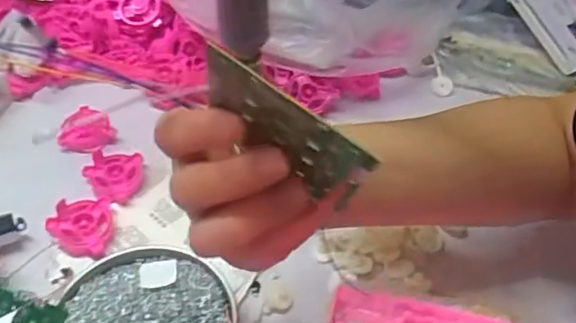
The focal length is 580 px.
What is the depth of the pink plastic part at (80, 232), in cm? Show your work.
Edges: (45, 227), (116, 227)
True size ~ 6.0 cm
Apparent size = 116 - 45 = 71 px
Distance from the camera = focal length * true size / apparent size = 580 * 6.0 / 71 = 49.0 cm
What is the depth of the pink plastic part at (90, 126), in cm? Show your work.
Edges: (56, 138), (117, 138)
True size ~ 6.1 cm
Apparent size = 117 - 56 = 61 px
Distance from the camera = focal length * true size / apparent size = 580 * 6.1 / 61 = 58.0 cm
